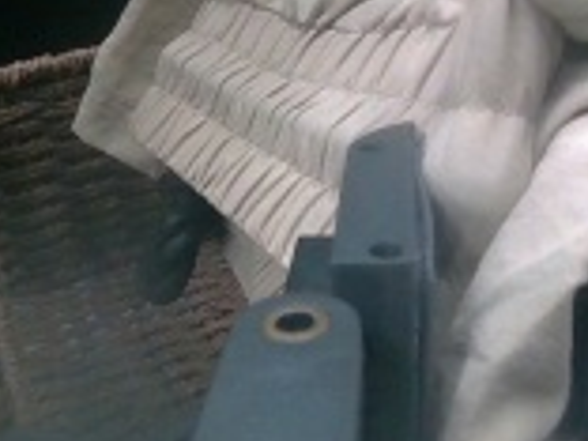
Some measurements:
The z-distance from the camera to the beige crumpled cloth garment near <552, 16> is 9 cm.
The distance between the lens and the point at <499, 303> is 8 cm.
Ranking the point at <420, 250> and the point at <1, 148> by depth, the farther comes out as the point at <1, 148>.
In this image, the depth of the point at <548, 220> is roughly 8 cm.
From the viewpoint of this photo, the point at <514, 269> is 8 cm away.
